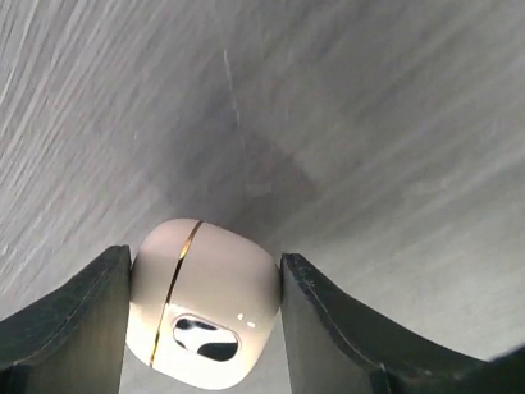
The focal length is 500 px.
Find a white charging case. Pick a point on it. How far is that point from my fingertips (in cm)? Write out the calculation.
Where the fingertips would meet: pixel (205, 262), depth ≈ 14.9 cm
White charging case: pixel (205, 285), depth ≈ 13.5 cm
Forward = object depth − fingertip depth = 13.5 − 14.9 = -1.4 cm
Right of the fingertips ≈ 0.0 cm
Down from the fingertips ≈ 0.5 cm
Distance = √(forward² + right² + down²) = √((-1.4)² + 0.0² + 0.5²) = 1.5 cm
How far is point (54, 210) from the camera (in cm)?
20.4
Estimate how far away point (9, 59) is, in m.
0.170
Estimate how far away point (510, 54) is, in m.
0.106
